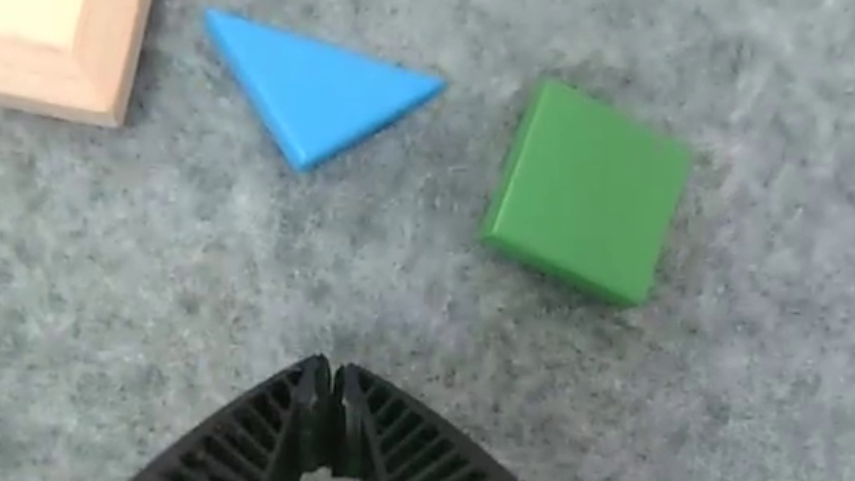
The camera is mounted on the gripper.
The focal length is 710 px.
1. If the light blue triangle seen at column 316, row 97 and the green square seen at column 586, row 192 traded places, would the green square seen at column 586, row 192 end up to the right or left of the light blue triangle seen at column 316, row 97?
Left.
2. Which side of the green square seen at column 586, row 192 would I tap, right or left as seen in the image, to move it farther from the light blue triangle seen at column 316, row 97?
Left.
